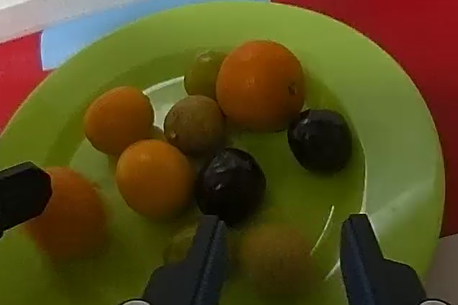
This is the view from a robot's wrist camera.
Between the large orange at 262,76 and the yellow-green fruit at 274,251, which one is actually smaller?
The yellow-green fruit.
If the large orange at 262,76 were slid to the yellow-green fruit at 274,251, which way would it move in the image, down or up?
Down.
